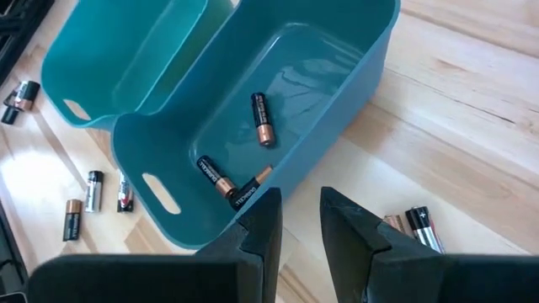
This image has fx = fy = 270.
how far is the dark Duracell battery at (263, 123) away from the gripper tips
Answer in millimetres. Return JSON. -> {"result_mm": 137}
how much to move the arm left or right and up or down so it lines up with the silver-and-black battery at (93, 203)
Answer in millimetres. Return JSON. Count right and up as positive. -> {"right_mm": -219, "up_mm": -109}
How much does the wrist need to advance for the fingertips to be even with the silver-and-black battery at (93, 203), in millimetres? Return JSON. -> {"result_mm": 179}
